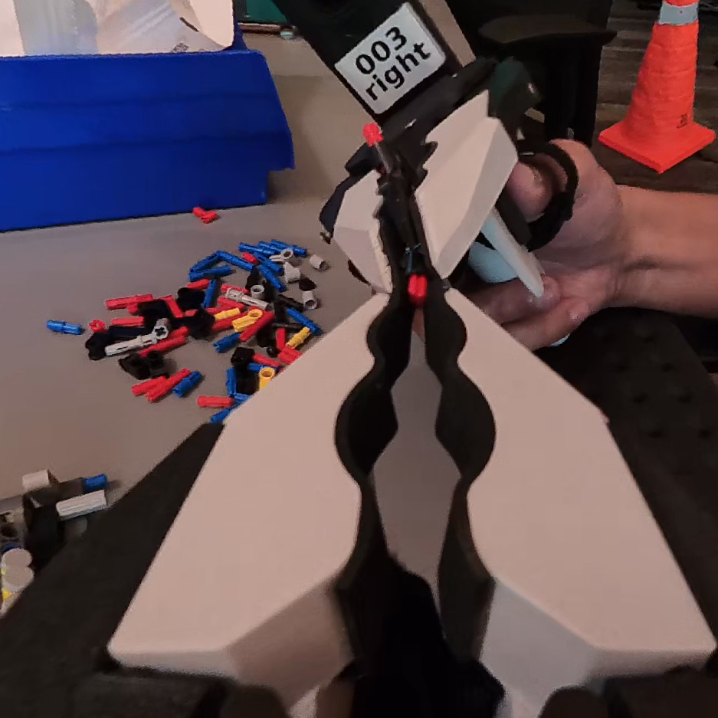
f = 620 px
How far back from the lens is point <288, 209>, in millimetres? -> 434 mm.
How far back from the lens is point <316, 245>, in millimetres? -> 402 mm.
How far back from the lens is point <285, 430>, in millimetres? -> 97 mm.
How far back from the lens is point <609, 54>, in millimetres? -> 2933 mm.
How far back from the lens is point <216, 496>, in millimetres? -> 85 mm.
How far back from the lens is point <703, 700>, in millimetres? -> 57 mm.
